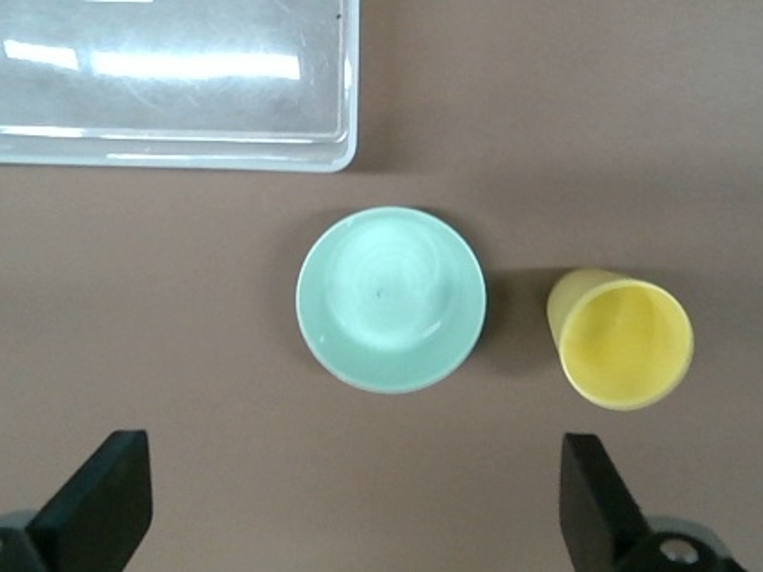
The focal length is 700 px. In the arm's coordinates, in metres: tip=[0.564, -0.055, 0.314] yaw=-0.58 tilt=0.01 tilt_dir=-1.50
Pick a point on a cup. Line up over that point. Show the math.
Cup: pixel (623, 336)
Spot straight below the gripper: (382, 256)
Error right in the image: about 0.158 m
Error up in the image: about -0.053 m
Image right, in the arm's axes = (cos(yaw), sin(yaw)) = (cos(-0.58), sin(-0.58)) = (0.836, -0.548)
Image up, in the arm's axes = (-sin(yaw), cos(yaw)) = (0.548, 0.836)
Move = error right * image right + error up * image up = 0.158 * (0.836, -0.548) + (-0.053) * (0.548, 0.836) = (0.103, -0.131) m
New position = tip + move = (0.564, -0.055) + (0.103, -0.131) = (0.667, -0.186) m
Length of the move = sqrt(0.103^2 + (-0.131)^2) = 0.167 m
Lined up before the move (within 0.02 m)? 0.167 >= 0.02, so no
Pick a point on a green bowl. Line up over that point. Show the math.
Green bowl: pixel (390, 284)
Spot straight below the gripper: (382, 256)
Error right in the image: about 0.005 m
Error up in the image: about -0.021 m
Image right, in the arm's axes = (cos(yaw), sin(yaw)) = (cos(-0.58), sin(-0.58)) = (0.836, -0.548)
Image up, in the arm's axes = (-sin(yaw), cos(yaw)) = (0.548, 0.836)
Move = error right * image right + error up * image up = 0.005 * (0.836, -0.548) + (-0.021) * (0.548, 0.836) = (-0.007, -0.020) m
New position = tip + move = (0.564, -0.055) + (-0.007, -0.020) = (0.557, -0.075) m
Length of the move = sqrt((-0.007)^2 + (-0.020)^2) = 0.021 m
Lined up before the move (within 0.02 m)? 0.021 >= 0.02, so no
